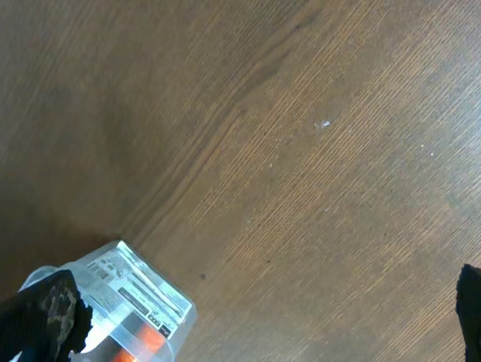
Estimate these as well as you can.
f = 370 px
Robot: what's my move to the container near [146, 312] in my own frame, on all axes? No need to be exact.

9 cm left, 17 cm down, 14 cm forward

